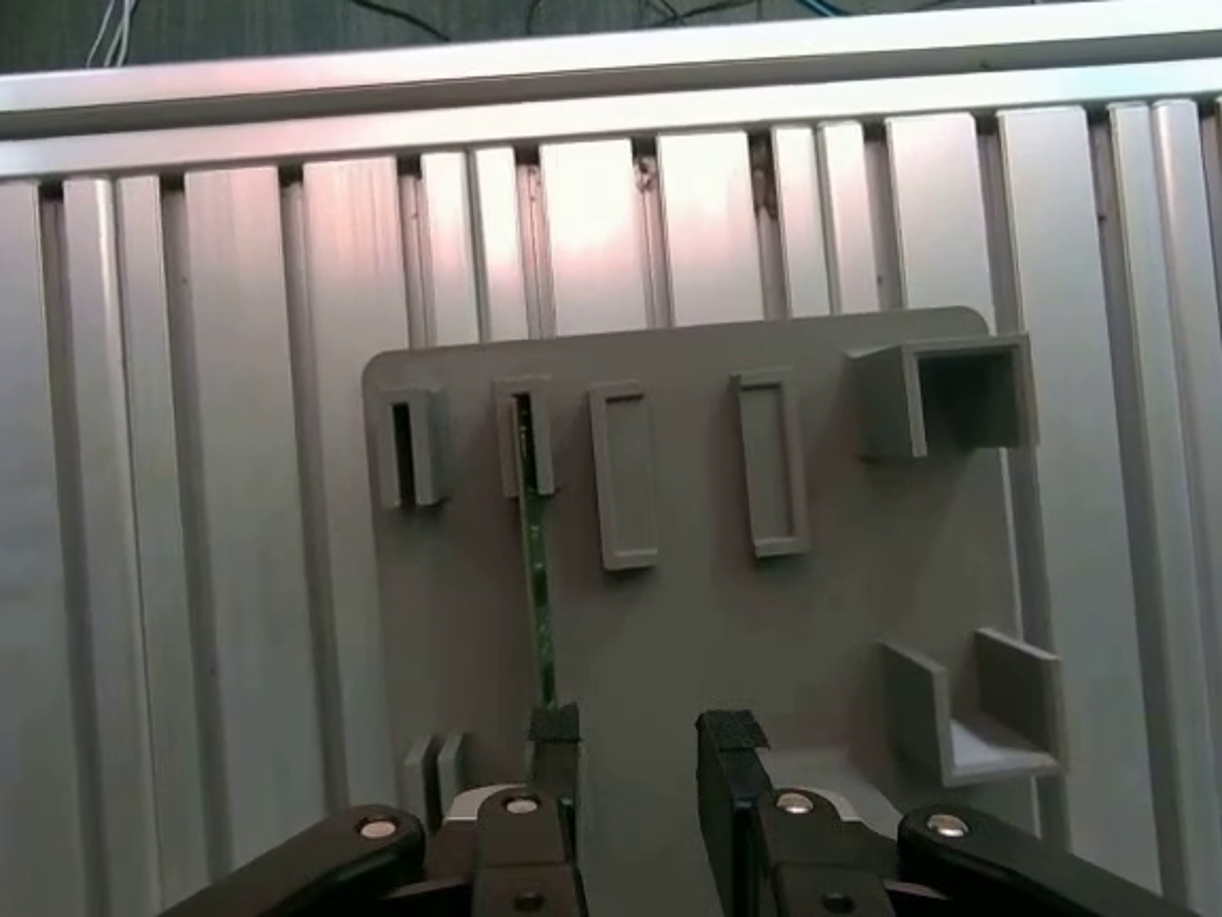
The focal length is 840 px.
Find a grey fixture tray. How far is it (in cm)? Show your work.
Pixel: (802, 623)
Edge pixels: (384, 646), (1014, 594)
Size in the image = sqrt((1014 - 384)^2 + (646 - 594)^2) = 632 px
True size: about 20.6 cm
Distance from the camera = focal length * true size / size in the image = 840 * 20.6 / 632 = 27.4 cm
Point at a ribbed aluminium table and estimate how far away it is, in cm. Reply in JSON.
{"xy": [126, 538], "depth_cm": 27.5}
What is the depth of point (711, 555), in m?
0.272
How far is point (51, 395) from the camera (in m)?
0.276
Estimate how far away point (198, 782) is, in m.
0.272
